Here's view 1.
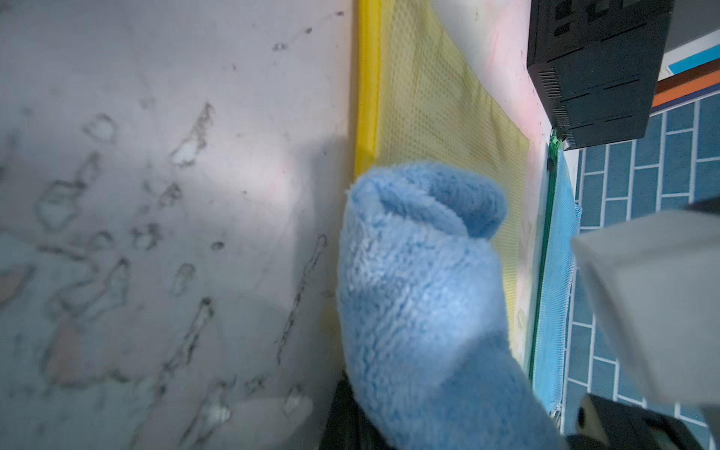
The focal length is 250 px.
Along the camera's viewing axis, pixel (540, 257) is 33.6cm out.
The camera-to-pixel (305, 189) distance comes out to 8.0cm.
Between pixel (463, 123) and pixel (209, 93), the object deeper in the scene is pixel (463, 123).
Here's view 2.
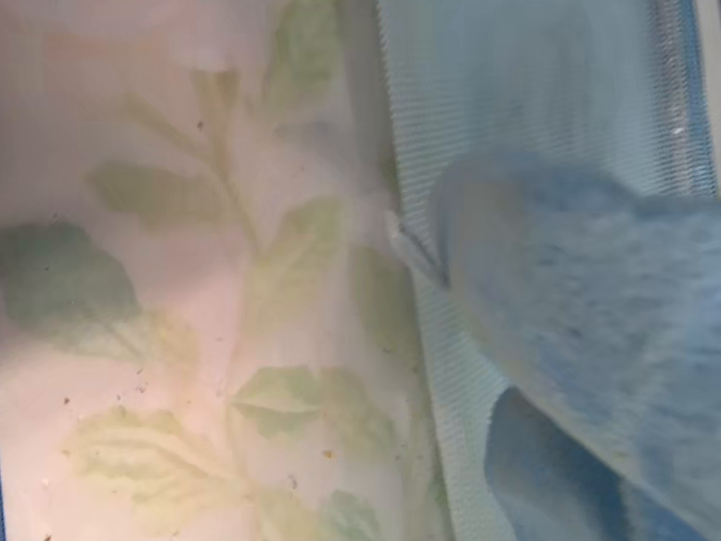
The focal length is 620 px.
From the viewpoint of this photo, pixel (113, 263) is 16.4cm away.
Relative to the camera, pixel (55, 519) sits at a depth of 15.5cm.
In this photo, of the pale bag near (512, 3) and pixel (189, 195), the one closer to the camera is pixel (189, 195).
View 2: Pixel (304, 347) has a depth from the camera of 21.4cm.
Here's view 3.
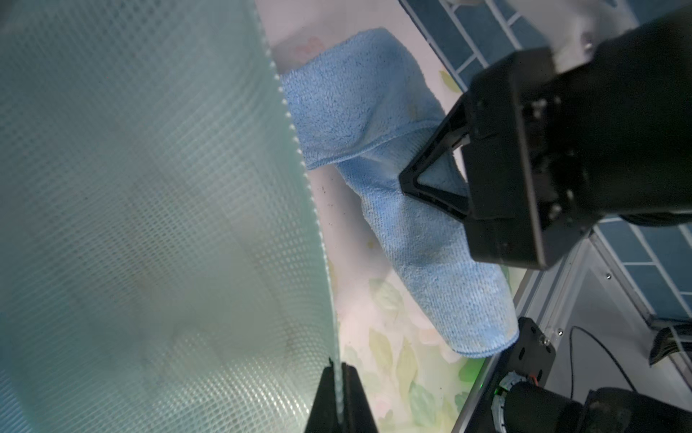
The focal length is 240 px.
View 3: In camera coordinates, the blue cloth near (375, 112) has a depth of 14.9cm.
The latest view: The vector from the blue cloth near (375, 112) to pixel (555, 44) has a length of 8.8cm.
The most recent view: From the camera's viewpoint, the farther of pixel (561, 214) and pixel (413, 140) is pixel (413, 140).
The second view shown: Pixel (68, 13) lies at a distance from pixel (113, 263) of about 6.6cm.
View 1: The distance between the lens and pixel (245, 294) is 7.0cm.
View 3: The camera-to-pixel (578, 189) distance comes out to 7.9cm.
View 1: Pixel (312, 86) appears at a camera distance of 8.0cm.
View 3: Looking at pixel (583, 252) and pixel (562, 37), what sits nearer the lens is pixel (562, 37).
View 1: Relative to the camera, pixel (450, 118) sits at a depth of 14.0cm.
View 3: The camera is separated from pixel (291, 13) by 24.9cm.
